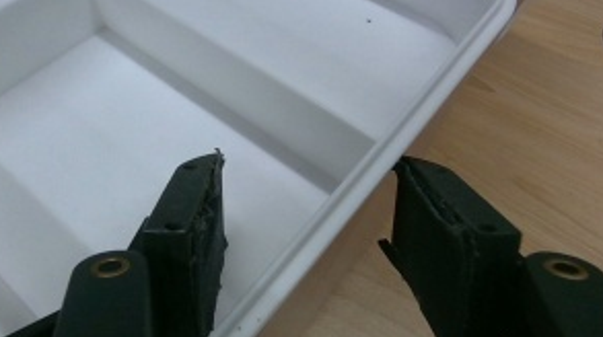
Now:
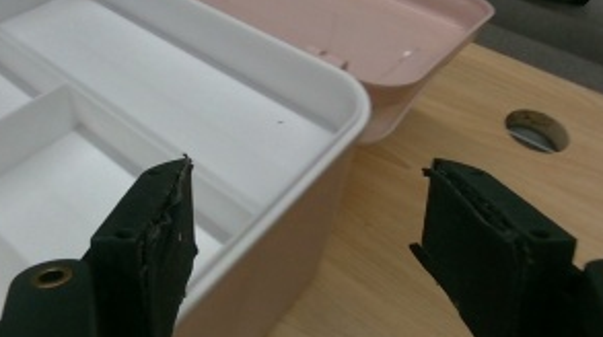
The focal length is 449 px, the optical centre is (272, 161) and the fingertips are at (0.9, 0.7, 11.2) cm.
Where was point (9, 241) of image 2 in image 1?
[23, 182]
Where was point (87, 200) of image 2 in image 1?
[124, 127]
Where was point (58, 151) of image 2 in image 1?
[78, 62]
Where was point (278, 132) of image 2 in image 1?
[371, 34]
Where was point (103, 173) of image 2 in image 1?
[143, 92]
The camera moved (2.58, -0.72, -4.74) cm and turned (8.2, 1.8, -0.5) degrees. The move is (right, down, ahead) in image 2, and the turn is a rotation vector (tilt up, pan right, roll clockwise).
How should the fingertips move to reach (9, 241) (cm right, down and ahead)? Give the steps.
In image 1: (23, 182)
Lens distortion: small, but the parallax is too slight for a reliable depth
Depth ≈ 16.0 cm
Right of the camera = (x - centre x) * depth / focal length = (9 - 272) * 16.0 / 449 = -9.4 cm
Down from the camera = (y - centre y) * depth / focal length = (241 - 161) * 16.0 / 449 = 2.9 cm
From the fingertips = (right, down, depth) - fingertips = (-9.4, 2.9, 16.0) - (0.9, 0.7, 11.2) = (-10.3, 2.2, 4.8) cm
Is that point where the fingertips would close? no
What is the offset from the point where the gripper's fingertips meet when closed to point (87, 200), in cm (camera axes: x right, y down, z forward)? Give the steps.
In image 1: (124, 127)
Lens distortion: small
Without the rotation = (124, 127) rotated by (-8.2, -1.8, 0.5) degrees = (108, 190)
Disparity in x = 108 - 87 = 21 px
Pixels from centre = 108 - 272 = -164 px
Depth = (focal length * move right - pixels from centre * move ahead) / disparity = (449 * 2.58 - (-164) * (-4.74)) / 21 = (1158.42 - 777.36) / 21 = 381.06 / 21 = 18.1 cm
Right of the camera = (x - centre x) * depth / focal length = (87 - 272) * 18.1 / 449 = -7.5 cm
Down from the camera = (y - centre y) * depth / focal length = (200 - 161) * 18.1 / 449 = 1.6 cm
From the fingertips = (right, down, depth) - fingertips = (-7.5, 1.6, 18.1) - (0.9, 0.7, 11.2) = (-8.4, 0.9, 6.9) cm
Is that point where the fingertips would close? no
